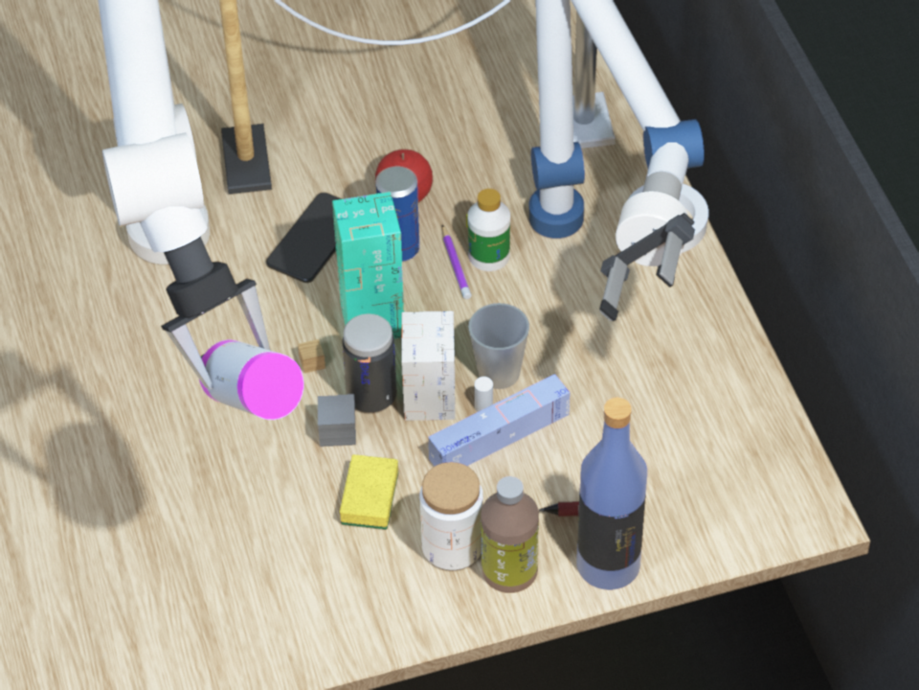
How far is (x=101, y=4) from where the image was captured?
269.5 cm

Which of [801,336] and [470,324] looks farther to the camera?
[801,336]

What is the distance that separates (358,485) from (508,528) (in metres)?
0.243

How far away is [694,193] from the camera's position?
3.287 meters

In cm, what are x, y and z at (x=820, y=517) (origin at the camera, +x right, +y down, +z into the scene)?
(43.5, 20.8, 298.3)

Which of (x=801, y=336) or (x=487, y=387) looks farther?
(x=801, y=336)

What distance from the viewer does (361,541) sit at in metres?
2.970

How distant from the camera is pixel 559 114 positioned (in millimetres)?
3138

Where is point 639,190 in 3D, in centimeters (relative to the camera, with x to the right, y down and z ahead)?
(24.0, -20.5, 329.2)

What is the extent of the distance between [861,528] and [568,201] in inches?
23.41

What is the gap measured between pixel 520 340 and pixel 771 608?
0.909 metres

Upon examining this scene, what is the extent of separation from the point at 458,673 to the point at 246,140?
0.893 m

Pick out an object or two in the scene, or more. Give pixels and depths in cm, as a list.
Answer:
- bottle (509,538): 283.2 cm
- sponge (369,492): 298.1 cm

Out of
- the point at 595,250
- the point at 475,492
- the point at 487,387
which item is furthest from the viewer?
the point at 595,250

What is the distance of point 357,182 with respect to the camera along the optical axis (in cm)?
334.1

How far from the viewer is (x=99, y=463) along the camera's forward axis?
3049 mm

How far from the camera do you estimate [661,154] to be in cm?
289.6

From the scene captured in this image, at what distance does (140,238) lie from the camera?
3.236 meters
